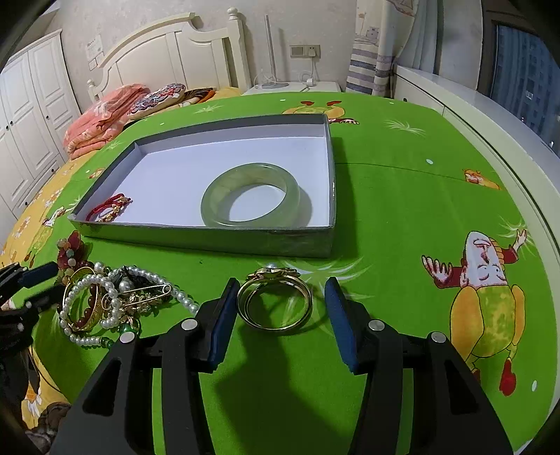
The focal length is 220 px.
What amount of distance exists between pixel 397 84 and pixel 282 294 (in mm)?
823

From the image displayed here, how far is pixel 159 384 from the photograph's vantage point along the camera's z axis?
3.66 inches

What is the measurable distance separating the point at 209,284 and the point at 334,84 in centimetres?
123.9

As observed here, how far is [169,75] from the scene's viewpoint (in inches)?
41.75

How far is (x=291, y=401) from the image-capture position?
87mm

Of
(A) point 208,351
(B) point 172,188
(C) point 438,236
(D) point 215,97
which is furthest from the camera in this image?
(D) point 215,97

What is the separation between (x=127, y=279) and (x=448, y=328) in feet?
0.747

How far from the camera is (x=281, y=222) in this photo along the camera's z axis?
0.468 ft

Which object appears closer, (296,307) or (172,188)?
(296,307)

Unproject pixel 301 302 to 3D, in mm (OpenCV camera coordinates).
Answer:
(12, 42, 123)

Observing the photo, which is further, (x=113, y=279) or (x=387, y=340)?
(x=113, y=279)

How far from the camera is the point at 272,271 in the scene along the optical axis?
0.420 ft

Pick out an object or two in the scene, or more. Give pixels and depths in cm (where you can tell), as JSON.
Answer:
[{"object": "shallow grey tray", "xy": [196, 236], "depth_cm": 13.9}, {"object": "gold bangle", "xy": [275, 303]}, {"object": "green cartoon-print cloth", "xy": [385, 210], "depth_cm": 16.0}, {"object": "pale green jade bangle", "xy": [250, 196]}, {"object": "red cord bracelet", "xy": [110, 208]}]

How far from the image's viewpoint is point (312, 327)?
112mm

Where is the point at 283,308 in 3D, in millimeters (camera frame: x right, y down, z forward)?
(1, 45, 122)

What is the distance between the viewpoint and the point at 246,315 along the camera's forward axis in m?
0.119

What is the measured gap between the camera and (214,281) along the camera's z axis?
0.138m

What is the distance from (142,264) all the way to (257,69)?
4.448ft
